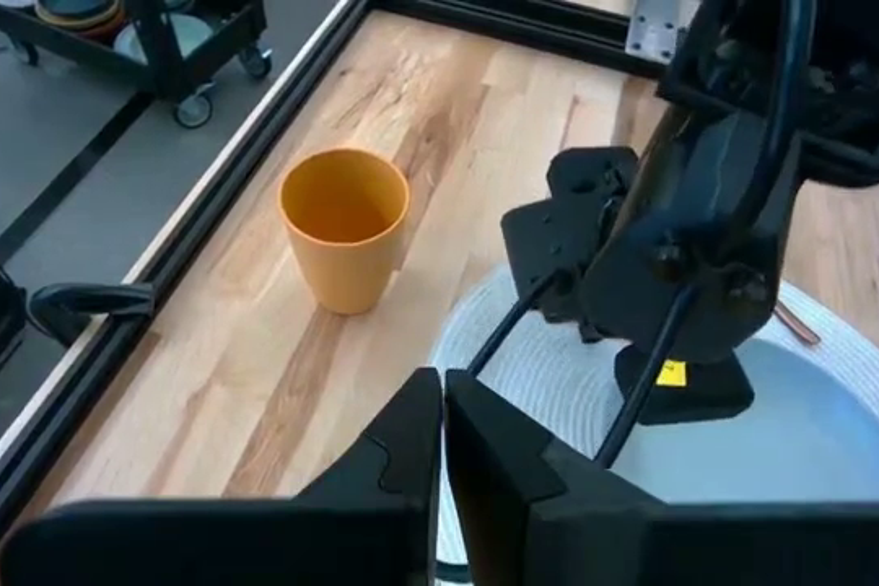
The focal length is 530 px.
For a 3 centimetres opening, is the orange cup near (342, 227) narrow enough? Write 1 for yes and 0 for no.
0
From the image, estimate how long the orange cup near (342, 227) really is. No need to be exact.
I make the orange cup near (342, 227) about 12 centimetres.
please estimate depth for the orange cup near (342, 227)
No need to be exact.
Roughly 37 centimetres.
